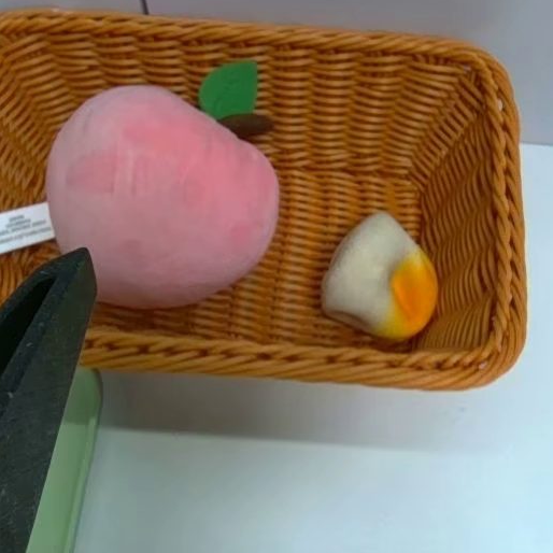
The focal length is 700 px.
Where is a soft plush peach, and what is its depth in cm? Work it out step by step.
Location: (159, 184)
Edge pixels: (55, 142), (250, 271)
Size in pixels = √((250 - 55)² + (271 - 142)²) = 234 px
Real size ≈ 11.7 cm
Distance = focal length × real size / size in pixels = 700 × 11.7 / 234 = 35.0 cm
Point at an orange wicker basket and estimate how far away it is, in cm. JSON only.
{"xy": [390, 105], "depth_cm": 40.0}
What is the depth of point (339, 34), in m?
0.379
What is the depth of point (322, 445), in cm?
37.5
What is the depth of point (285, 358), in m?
0.299
